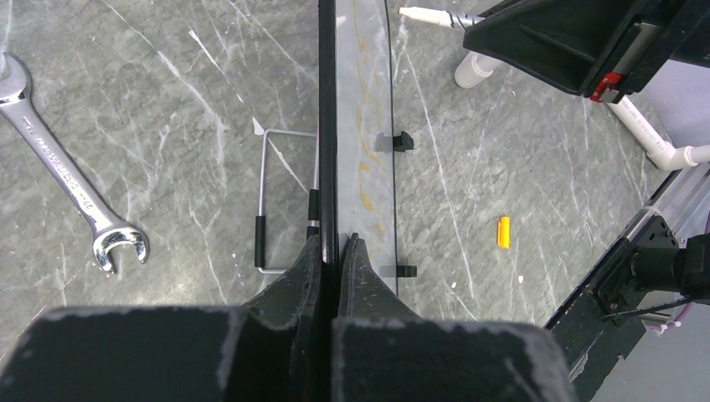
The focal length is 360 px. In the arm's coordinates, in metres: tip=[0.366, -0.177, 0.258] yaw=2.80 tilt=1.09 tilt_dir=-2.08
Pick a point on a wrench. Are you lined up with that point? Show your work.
Wrench: at (114, 234)
Spot straight below the gripper: (273, 258)
Gap right in the picture ~ -0.146 m
Gap up in the picture ~ 0.018 m
Picture right, in the arm's axes = (cos(yaw), sin(yaw)) = (cos(2.80), sin(2.80)) = (-0.942, 0.335)
Picture up, in the arm's axes = (-sin(yaw), cos(yaw)) = (-0.335, -0.942)
Move = gap right * picture right + gap up * picture up = -0.146 * (-0.942, 0.335) + 0.018 * (-0.335, -0.942) = (0.132, -0.066) m
Goal = tip + move = (0.366, -0.177) + (0.132, -0.066) = (0.498, -0.243) m
Length of the move = sqrt(0.132**2 + (-0.066)**2) = 0.148 m
Lined up (within 0.02 m)? 0.148 >= 0.02, so no
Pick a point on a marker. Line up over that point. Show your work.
Marker: at (445, 18)
Spot straight below the gripper: (273, 258)
Gap right in the picture ~ 0.081 m
Gap up in the picture ~ 0.154 m
Picture right, in the arm's axes = (cos(yaw), sin(yaw)) = (cos(2.80), sin(2.80)) = (-0.942, 0.335)
Picture up, in the arm's axes = (-sin(yaw), cos(yaw)) = (-0.335, -0.942)
Move = gap right * picture right + gap up * picture up = 0.081 * (-0.942, 0.335) + 0.154 * (-0.335, -0.942) = (-0.128, -0.118) m
Goal = tip + move = (0.366, -0.177) + (-0.128, -0.118) = (0.238, -0.295) m
Length of the move = sqrt((-0.128)**2 + (-0.118)**2) = 0.174 m
Already lined up (within 0.02 m)? 0.174 >= 0.02, so no
